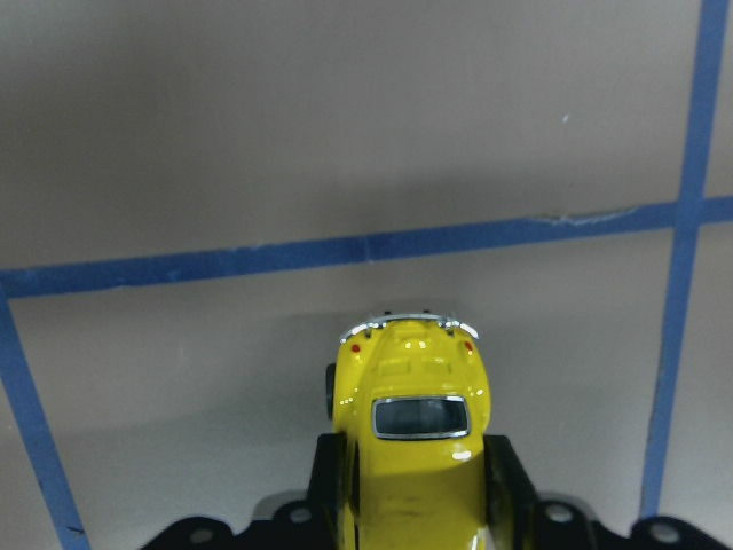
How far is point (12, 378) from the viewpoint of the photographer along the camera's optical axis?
0.177m

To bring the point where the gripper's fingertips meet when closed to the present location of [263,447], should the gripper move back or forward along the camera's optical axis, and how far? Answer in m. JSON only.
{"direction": "forward", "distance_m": 0.039}

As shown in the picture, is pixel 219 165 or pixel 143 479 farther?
pixel 143 479

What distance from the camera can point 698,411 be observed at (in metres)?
0.219

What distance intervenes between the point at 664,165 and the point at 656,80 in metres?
0.028

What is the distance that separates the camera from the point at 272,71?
0.155m

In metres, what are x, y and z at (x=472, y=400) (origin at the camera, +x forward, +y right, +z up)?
(0.143, 0.027, -0.034)

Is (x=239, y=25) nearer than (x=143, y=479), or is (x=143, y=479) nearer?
(x=239, y=25)

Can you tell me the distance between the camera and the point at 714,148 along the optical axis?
180mm

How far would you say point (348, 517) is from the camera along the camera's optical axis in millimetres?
140

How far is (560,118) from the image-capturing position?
0.171 metres

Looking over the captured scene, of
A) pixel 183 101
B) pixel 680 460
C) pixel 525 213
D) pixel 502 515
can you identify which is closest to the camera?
pixel 502 515

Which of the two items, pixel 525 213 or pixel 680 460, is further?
pixel 680 460

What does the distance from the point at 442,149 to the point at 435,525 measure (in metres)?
0.110

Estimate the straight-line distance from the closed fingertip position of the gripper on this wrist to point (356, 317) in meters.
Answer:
0.053

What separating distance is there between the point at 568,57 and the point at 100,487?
22.1cm

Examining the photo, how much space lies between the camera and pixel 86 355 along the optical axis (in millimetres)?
178

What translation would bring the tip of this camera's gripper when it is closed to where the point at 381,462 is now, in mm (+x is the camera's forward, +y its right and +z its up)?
(-24, -9, 10)

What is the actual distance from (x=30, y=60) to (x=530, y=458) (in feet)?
0.726

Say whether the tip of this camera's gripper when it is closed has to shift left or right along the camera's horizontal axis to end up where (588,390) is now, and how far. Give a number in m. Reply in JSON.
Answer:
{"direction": "right", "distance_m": 0.074}

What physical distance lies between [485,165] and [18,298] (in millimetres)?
156

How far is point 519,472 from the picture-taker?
0.435 feet

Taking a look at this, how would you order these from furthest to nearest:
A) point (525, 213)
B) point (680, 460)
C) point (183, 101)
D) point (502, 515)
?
point (680, 460), point (525, 213), point (183, 101), point (502, 515)

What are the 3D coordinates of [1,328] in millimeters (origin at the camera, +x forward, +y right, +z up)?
(171, -120, -18)

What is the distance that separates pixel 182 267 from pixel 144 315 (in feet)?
0.071

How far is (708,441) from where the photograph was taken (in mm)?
226

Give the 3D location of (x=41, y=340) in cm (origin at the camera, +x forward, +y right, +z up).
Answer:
(17.4, -10.9, -2.2)
